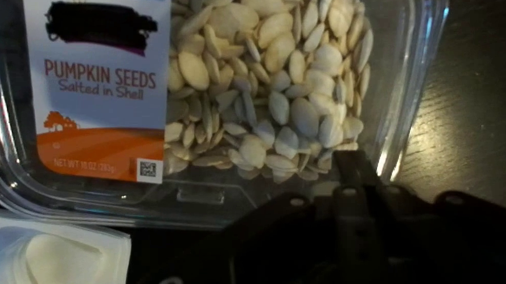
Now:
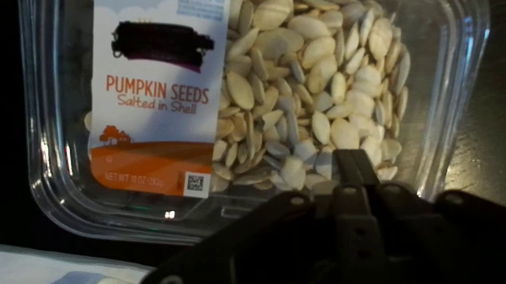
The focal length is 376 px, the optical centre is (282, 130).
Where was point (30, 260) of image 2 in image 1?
out of view
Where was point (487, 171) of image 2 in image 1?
[433, 139]
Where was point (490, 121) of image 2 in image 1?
[439, 89]
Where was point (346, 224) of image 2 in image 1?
on the gripper
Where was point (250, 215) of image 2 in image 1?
on the gripper
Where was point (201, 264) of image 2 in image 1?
on the gripper
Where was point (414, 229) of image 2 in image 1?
on the gripper
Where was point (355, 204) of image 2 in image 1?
on the gripper
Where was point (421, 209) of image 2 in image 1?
on the gripper
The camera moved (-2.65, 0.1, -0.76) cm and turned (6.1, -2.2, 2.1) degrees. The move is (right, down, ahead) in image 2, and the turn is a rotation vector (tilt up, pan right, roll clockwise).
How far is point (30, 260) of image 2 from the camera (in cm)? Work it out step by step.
Same point in image 1: out of view, so can't triangulate
Depth ≈ 24.0 cm
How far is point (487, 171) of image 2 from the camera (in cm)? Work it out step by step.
Same point in image 1: (433, 139)
Lens distortion: small
Without the rotation = (433, 139) rotated by (-6.1, 2.2, -2.1) degrees = (452, 174)
Parallax in x = 452 - 487 = -35 px
Pixels from centre = 452 - 282 = 170 px
Depth = (focal length * move right - pixels from centre * move ahead) / parallax = (376 * (-2.65) - 170 * (-0.76)) / (-35) = (-996.4 - (-129.2)) / (-35) = -867.2 / (-35) = 24.8 cm
